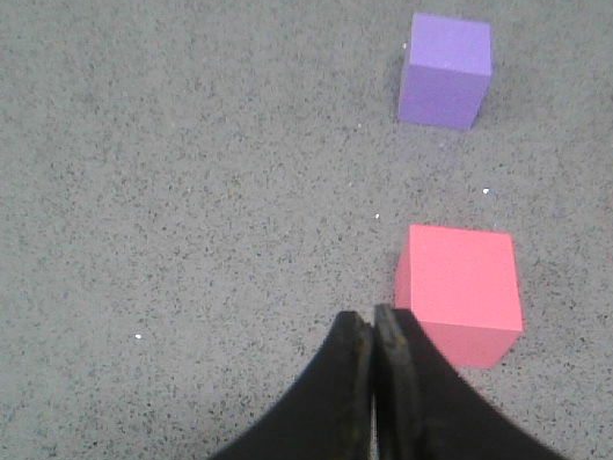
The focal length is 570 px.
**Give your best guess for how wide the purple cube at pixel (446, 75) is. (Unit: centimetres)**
The purple cube at pixel (446, 75) has a width of 6.4 centimetres.

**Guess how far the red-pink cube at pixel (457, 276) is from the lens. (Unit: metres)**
From the viewpoint of this photo, the red-pink cube at pixel (457, 276) is 0.313 metres away.

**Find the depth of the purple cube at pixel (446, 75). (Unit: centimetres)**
Measured from the camera, the purple cube at pixel (446, 75) is 41.5 centimetres away.

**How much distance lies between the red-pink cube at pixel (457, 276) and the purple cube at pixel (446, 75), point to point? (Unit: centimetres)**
The segment joining the red-pink cube at pixel (457, 276) and the purple cube at pixel (446, 75) has a length of 17.0 centimetres.

